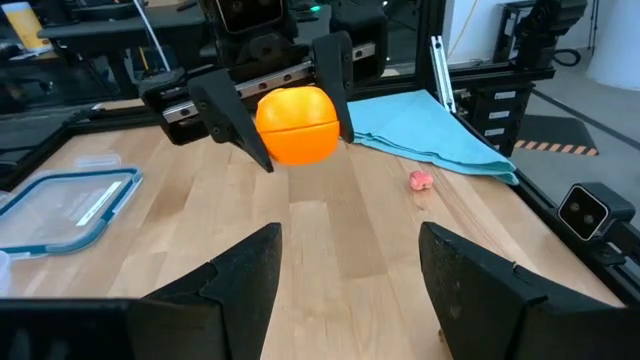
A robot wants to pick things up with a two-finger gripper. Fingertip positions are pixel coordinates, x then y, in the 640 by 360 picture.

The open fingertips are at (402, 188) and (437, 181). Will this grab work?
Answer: Yes

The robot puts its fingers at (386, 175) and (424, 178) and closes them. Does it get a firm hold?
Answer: No

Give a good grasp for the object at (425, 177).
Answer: [[400, 182], [440, 186]]

